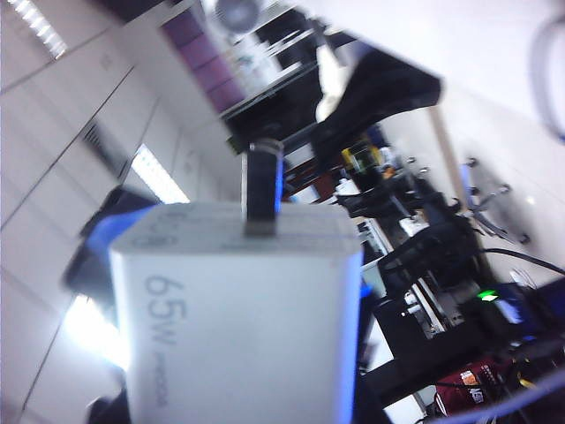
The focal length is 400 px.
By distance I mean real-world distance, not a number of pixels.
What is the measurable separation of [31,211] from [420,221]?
2.976 meters

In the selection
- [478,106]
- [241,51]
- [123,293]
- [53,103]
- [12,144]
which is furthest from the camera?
[241,51]

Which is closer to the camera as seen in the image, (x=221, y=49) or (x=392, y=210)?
(x=392, y=210)

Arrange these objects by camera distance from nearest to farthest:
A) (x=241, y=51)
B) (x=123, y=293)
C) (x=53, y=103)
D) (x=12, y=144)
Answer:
1. (x=123, y=293)
2. (x=12, y=144)
3. (x=53, y=103)
4. (x=241, y=51)

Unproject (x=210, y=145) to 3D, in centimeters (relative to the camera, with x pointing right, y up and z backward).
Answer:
(-117.8, 99.6, -612.0)

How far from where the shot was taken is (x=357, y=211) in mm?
3634

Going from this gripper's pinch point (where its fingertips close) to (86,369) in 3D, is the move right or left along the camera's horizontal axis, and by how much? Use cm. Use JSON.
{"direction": "left", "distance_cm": 122.2}

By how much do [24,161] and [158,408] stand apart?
328.0cm

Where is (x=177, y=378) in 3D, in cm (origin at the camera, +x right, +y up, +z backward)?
(-2.1, -3.2, -7.6)

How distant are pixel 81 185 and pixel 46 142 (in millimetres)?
407

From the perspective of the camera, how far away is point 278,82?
5.612 meters

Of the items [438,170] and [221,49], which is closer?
[438,170]

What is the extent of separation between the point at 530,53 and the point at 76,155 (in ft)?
11.925

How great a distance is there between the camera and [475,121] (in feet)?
7.735

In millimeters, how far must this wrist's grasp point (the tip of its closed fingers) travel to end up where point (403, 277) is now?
2933

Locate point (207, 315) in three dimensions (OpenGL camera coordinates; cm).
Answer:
(-1.4, -1.9, -7.2)

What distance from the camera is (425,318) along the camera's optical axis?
351.3 centimetres

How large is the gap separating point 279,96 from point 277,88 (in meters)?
0.129

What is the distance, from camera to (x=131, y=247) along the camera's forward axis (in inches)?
2.71

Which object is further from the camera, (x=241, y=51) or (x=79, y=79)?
(x=241, y=51)

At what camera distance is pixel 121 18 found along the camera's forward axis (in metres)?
1.389

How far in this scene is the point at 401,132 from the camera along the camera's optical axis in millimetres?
3924

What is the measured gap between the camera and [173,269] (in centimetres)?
6.9

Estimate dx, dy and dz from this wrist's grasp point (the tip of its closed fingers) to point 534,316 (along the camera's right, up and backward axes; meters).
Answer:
(0.273, -0.076, -0.336)

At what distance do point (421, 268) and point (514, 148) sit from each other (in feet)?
3.617

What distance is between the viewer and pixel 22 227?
99.48 inches

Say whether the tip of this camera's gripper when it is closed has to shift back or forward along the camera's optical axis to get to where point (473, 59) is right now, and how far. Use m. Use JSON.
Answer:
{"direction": "forward", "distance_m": 0.377}
